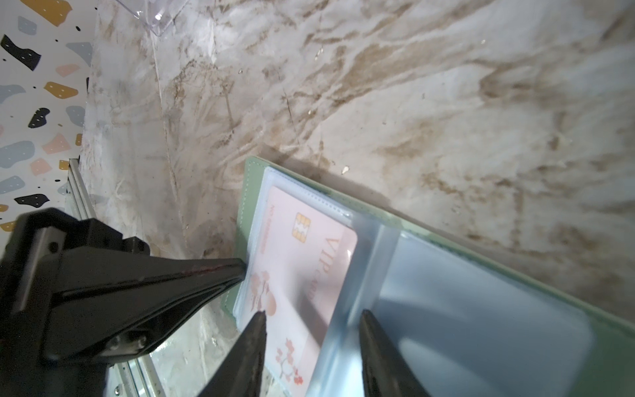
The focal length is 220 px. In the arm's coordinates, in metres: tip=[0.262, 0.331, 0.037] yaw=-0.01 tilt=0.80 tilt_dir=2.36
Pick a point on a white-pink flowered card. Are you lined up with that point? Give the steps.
White-pink flowered card: at (301, 261)
Where the gripper would land if lowered vertically: (315, 319)
Error right in the picture ≈ -0.008 m
Error up in the picture ≈ 0.023 m
Picture right, in the arm's axes = (cos(yaw), sin(yaw)) = (cos(-0.01), sin(-0.01)) = (1.000, -0.010)
Picture up, in the arm's axes = (-sin(yaw), cos(yaw)) = (0.010, 1.000)
Move = error right · picture right + error up · picture up = -0.008 · (1.000, -0.010) + 0.023 · (0.010, 1.000) = (-0.008, 0.023) m
New position = tip + move = (0.262, 0.331) + (-0.008, 0.023) = (0.254, 0.354) m
Distance to move = √((-0.008)² + 0.023²) = 0.024 m
Lined up (within 0.02 m)? 0.024 ≥ 0.02, so no
